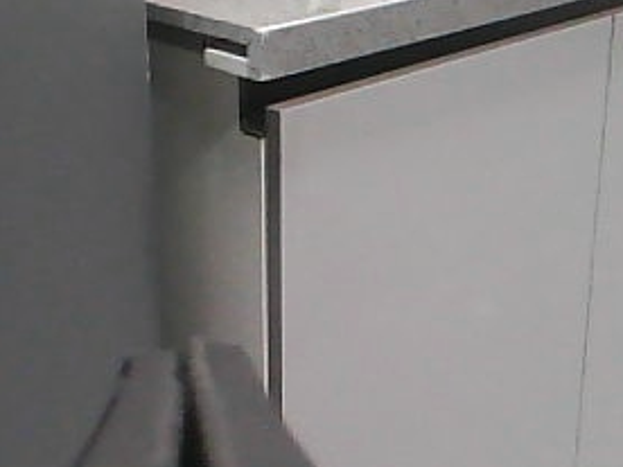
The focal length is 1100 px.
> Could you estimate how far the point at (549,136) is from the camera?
Estimated at 1.234 m.
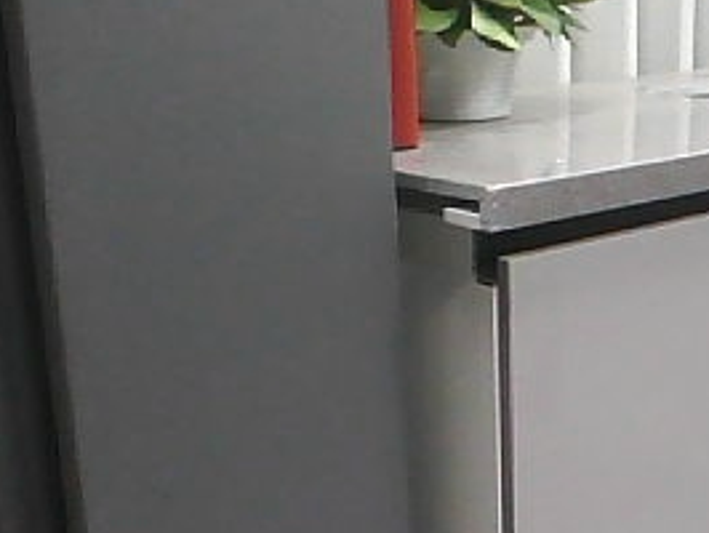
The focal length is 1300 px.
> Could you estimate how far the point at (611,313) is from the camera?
Estimated at 1.280 m.
